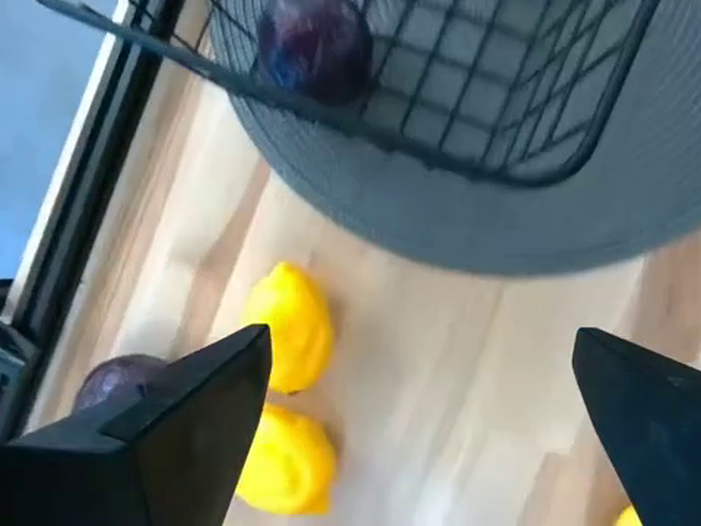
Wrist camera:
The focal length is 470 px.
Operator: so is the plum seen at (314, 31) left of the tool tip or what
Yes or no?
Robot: Yes.
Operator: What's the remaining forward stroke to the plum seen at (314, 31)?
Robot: 17 cm.
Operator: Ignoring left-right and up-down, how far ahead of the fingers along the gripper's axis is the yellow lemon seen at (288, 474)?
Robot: 10 cm.
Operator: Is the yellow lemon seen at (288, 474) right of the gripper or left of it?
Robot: Left.
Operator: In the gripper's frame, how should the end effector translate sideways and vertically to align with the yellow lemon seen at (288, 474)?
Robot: Left by 6 cm; down by 13 cm.
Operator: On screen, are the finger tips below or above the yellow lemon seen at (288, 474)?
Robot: Above.
